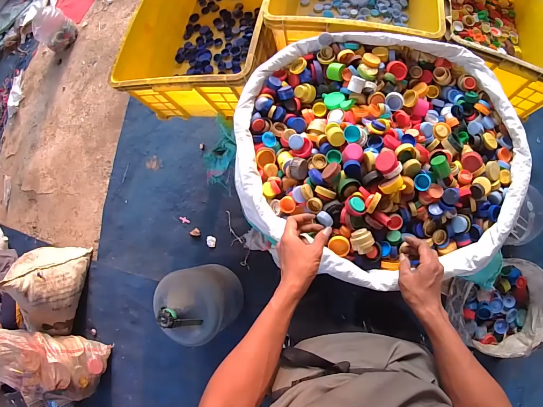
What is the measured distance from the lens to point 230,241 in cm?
145.4

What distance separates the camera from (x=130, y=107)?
5.359ft

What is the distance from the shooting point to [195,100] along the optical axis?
0.930 meters

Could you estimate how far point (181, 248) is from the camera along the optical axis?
4.909 feet

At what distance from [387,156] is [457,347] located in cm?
35.0

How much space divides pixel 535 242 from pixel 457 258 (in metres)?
1.056

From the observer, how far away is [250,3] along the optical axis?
108.1 cm

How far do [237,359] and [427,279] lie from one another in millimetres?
305

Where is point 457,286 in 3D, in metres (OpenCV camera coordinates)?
(0.769, 0.345, 1.186)

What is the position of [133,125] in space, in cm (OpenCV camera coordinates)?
(-75.4, -41.9, 163.0)

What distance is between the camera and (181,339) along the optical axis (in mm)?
1069

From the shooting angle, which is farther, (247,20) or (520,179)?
(247,20)

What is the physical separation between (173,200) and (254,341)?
1209 millimetres

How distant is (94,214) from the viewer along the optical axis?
1629 millimetres

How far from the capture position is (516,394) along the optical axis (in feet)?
3.552

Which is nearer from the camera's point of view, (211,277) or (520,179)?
(520,179)

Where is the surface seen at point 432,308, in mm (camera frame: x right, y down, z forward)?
(239, 158, 436)

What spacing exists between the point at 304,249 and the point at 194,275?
72.9cm

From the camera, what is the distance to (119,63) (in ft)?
2.702

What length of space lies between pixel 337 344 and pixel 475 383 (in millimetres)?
218
